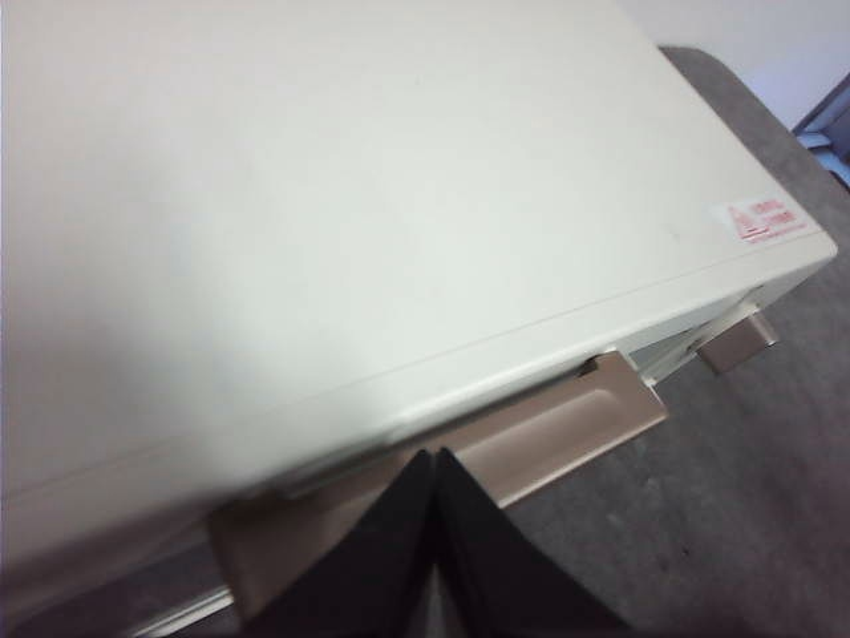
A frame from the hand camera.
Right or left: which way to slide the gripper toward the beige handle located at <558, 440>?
right
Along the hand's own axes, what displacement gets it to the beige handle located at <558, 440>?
1.3 in to the right, then 0.8 in down, then 1.7 in forward
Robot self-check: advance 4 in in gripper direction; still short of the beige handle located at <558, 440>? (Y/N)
N
